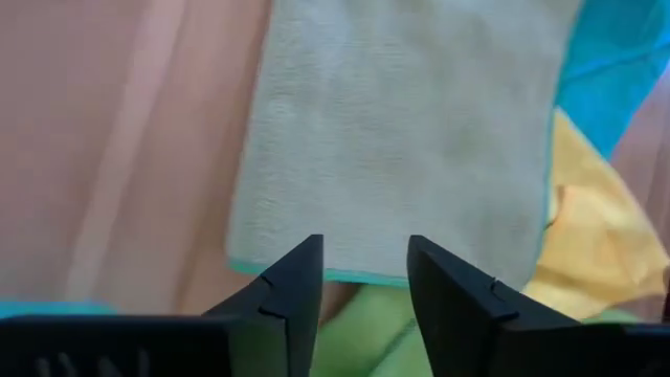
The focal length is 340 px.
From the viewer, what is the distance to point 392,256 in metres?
0.206

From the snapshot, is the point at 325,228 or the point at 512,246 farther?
the point at 512,246

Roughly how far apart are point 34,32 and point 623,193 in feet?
1.322

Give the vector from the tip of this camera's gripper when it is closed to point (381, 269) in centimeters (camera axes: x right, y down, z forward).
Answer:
(1.6, 2.7, 9.1)

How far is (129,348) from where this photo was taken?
35mm

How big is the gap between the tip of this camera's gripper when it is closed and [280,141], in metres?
0.090

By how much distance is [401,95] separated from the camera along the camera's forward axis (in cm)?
20.7

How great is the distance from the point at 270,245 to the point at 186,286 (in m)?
0.044

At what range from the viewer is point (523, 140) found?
0.230 metres

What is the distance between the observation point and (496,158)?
0.724 feet

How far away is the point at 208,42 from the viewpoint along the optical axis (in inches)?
6.29

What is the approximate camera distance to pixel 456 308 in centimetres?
7.1

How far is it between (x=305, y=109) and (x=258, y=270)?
0.088 metres

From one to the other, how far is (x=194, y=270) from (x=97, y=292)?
39 mm

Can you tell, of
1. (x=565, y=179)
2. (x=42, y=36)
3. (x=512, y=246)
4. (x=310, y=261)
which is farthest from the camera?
(x=565, y=179)

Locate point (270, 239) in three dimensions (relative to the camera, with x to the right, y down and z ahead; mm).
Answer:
(-35, 25, 177)

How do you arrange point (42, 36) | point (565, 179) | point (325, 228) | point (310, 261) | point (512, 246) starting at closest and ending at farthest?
1. point (310, 261)
2. point (42, 36)
3. point (325, 228)
4. point (512, 246)
5. point (565, 179)

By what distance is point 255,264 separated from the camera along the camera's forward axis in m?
0.174

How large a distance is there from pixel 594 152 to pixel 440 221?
6.49 inches

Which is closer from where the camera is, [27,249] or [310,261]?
[310,261]

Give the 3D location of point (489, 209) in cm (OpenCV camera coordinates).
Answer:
(9.8, 1.2, 21.9)

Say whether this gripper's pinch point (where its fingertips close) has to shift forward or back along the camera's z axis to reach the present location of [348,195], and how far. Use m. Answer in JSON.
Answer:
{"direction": "forward", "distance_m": 0.087}

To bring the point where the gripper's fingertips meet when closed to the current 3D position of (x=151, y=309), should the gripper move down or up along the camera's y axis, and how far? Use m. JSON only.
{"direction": "down", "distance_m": 0.035}

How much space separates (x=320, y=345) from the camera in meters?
0.187

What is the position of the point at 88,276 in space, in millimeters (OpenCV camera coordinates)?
(-107, 36, 144)

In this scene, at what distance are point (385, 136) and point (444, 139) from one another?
0.040 m
